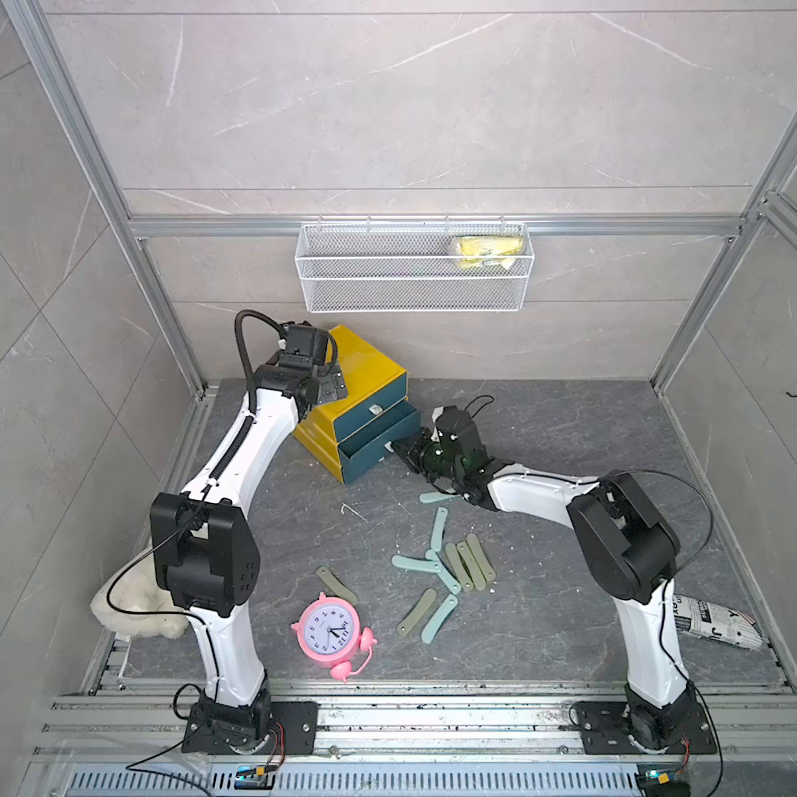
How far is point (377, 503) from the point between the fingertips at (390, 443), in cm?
13.6
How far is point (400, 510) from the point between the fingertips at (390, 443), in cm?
14.5
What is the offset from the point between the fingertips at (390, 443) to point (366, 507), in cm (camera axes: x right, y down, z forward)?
-5.2, 13.4, 3.8
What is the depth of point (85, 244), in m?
0.850
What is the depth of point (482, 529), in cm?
97.6
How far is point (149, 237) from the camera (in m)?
0.937
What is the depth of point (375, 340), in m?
1.176
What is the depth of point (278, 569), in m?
0.924
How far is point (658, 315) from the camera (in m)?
1.118
